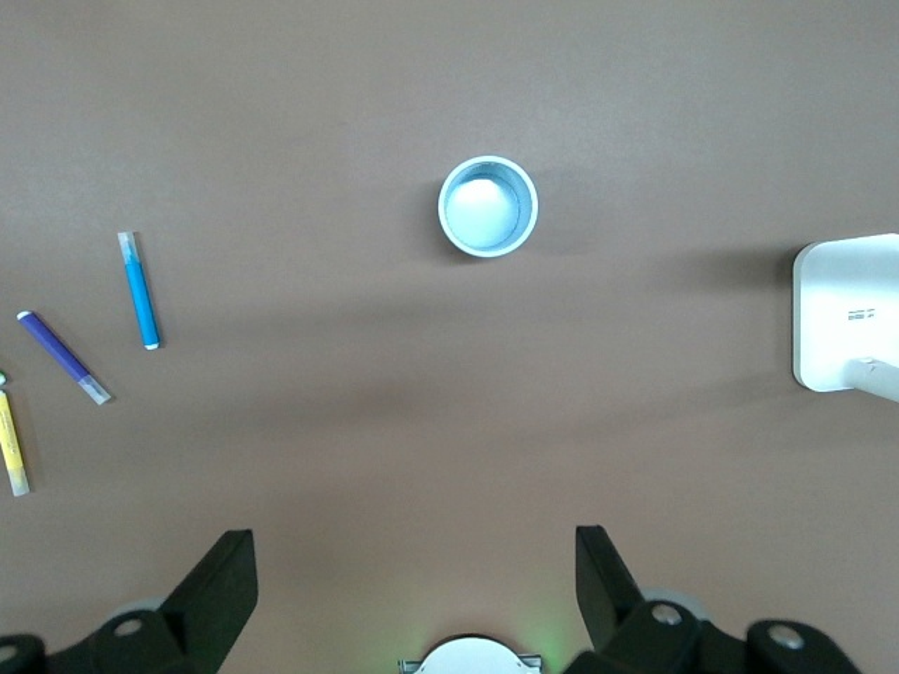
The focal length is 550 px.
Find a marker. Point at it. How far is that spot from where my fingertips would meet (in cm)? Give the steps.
Where the fingertips would meet: pixel (417, 537), depth ≈ 16.4 cm
Marker: pixel (42, 333), depth ≈ 61.1 cm
Forward = object depth − fingertip depth = 61.1 − 16.4 = 44.7 cm
Right of the fingertips ≈ -45.4 cm
Down from the fingertips ≈ -6.6 cm
Straight-line distance = √(forward² + right² + down²) = √(44.7² + (-45.4)² + (-6.6)²) = 64.1 cm
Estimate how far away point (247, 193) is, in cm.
58.4
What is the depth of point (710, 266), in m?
0.595
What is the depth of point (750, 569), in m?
0.676
